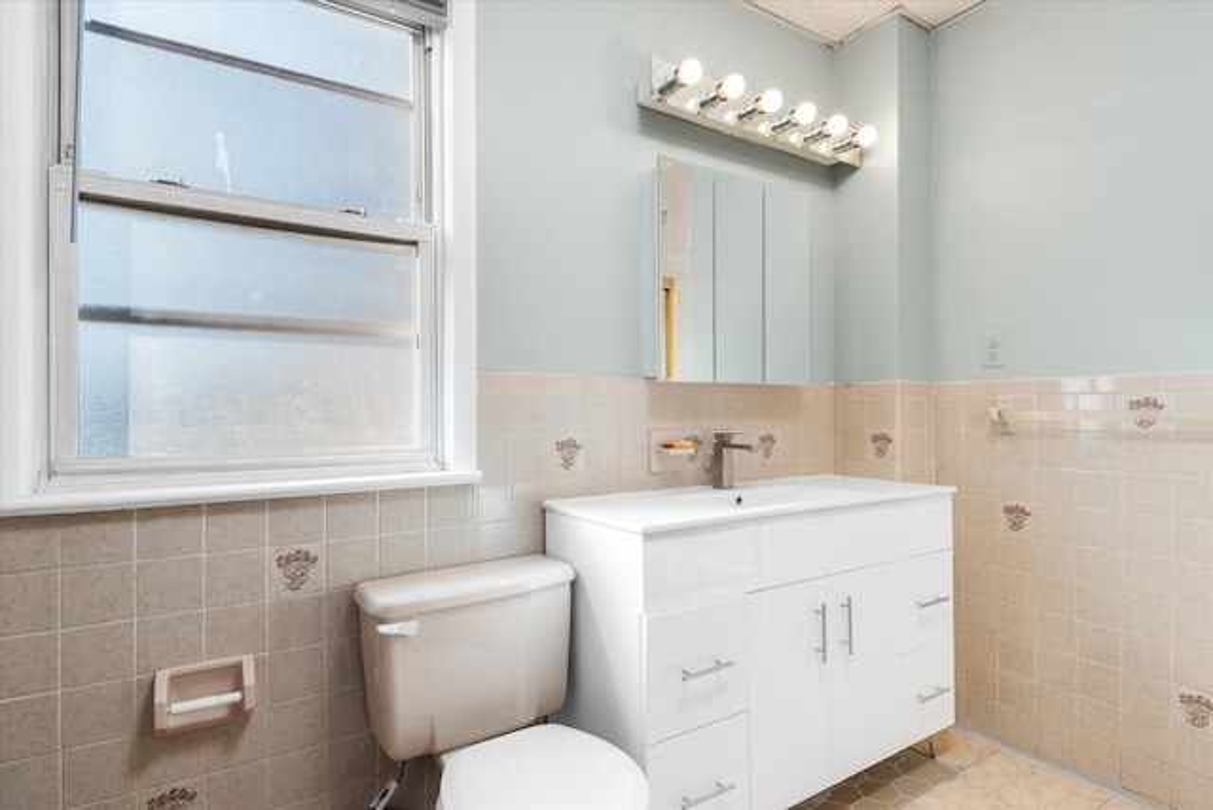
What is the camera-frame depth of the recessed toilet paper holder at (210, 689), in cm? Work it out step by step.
Edges: (152, 703), (255, 685)
Actual size across the line of sight ≈ 20.0 cm
Size in the image = √((255 - 152)² + (703 - 685)²) = 105 px
Focal length ≈ 640 px
Distance = focal length · actual size / size in the image = 640 · 20.0 / 105 = 121.9 cm
